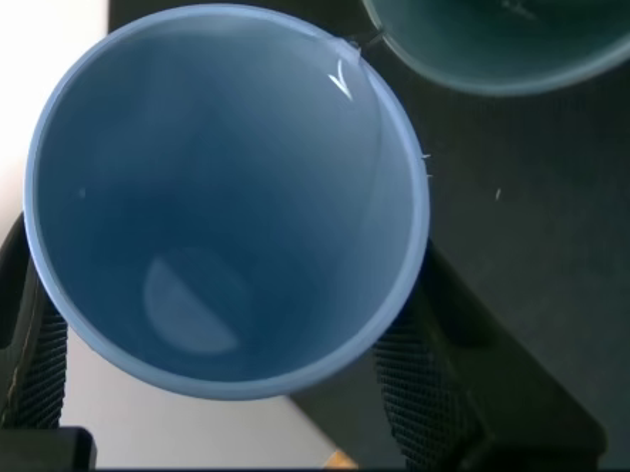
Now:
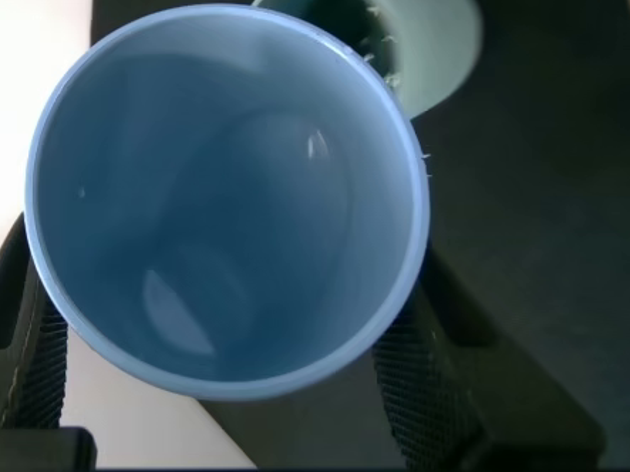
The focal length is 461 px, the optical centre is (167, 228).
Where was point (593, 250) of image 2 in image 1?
out of view
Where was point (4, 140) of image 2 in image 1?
[16, 64]
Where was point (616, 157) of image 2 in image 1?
out of view
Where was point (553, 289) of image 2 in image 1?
out of view
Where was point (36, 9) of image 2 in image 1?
out of view
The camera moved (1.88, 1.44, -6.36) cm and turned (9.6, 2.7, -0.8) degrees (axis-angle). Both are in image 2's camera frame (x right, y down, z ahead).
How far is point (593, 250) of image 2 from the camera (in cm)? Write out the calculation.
Same point in image 1: out of view, so can't triangulate
Depth by eye ~ 21.0 cm
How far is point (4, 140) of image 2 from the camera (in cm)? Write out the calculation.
Same point in image 1: (16, 64)
Lens distortion: small
Without the rotation = (16, 64) rotated by (-9.6, -2.7, 0.8) degrees = (1, 143)
Shift in x = 1 - 4 = -3 px, too small to triangulate
Depth by eye ~ 46.8 cm
